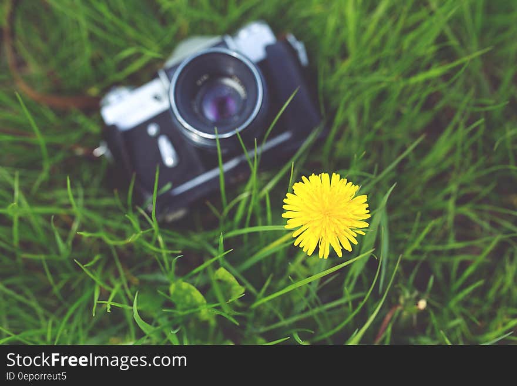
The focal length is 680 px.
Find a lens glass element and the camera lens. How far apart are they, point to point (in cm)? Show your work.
Lens glass element: at (221, 99), depth ~ 41.9 cm
Camera lens: at (217, 97), depth ~ 41.9 cm
Difference in the image plane ~ 0.3 cm
Depth difference = 41.9 - 41.9 = 0.0 cm
Distance = sqrt(difference in the image plane**2 + depth difference**2) = sqrt(0.3**2 + 0.0**2) = 0.3 cm
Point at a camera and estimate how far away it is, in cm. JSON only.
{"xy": [211, 114], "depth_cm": 41.7}
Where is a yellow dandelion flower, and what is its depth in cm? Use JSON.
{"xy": [325, 214], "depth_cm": 33.5}
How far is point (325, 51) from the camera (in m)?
0.454
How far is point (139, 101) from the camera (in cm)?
41.0
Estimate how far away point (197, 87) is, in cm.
40.9
